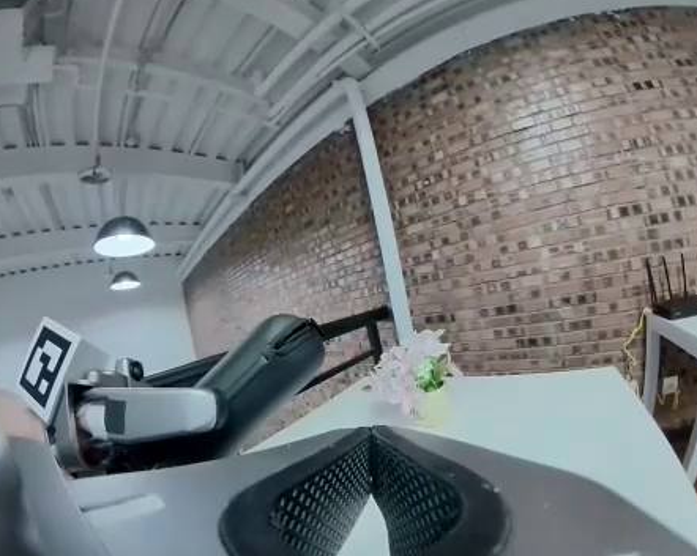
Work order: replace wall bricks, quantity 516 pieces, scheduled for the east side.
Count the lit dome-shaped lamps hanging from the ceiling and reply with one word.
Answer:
Two
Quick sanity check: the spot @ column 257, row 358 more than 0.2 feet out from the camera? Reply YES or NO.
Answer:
YES
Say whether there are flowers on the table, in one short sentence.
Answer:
Yes, there are flowers on the table.
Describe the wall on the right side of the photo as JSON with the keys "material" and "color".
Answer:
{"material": "brick", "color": "brown"}
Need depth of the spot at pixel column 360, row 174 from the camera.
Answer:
Roughly 5.2 feet
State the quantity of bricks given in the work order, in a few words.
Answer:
516 pieces
